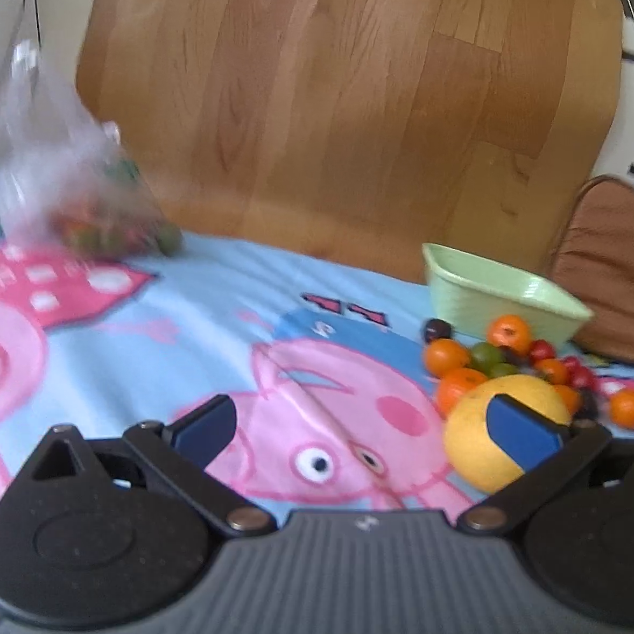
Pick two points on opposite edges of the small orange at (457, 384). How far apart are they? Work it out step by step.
Physical size ≈ 3.1 cm
Edges: (437, 403), (474, 369)
Size in the image = √((474 − 437)² + (403 − 369)²) = 50 px
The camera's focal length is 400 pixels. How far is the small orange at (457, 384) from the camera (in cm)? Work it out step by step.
Depth = focal length × physical size / size in the image = 400 × 3.1 / 50 = 24.8 cm
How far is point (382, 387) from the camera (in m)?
0.257
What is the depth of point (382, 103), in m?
0.441
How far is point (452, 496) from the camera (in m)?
0.181
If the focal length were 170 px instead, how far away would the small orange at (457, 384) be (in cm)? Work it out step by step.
Depth = focal length × physical size / size in the image = 170 × 3.1 / 50 = 10.5 cm
